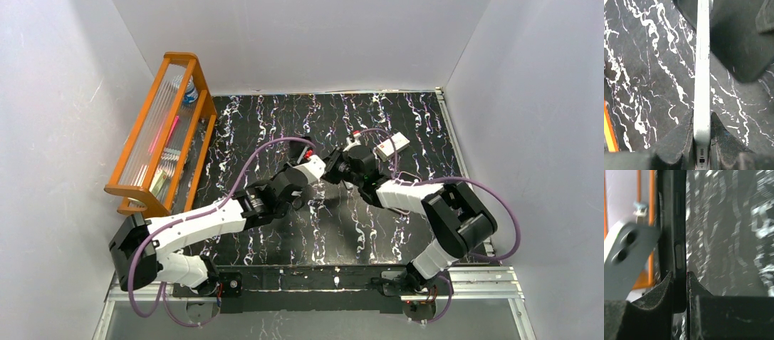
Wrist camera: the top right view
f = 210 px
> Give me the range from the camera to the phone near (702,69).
About 0.109 meters.
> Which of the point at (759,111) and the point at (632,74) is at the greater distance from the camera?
The point at (632,74).
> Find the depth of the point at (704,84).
About 0.106 meters.
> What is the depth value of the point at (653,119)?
About 0.412 meters.
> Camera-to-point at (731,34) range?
About 0.208 meters.
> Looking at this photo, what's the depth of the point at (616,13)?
About 0.533 meters.
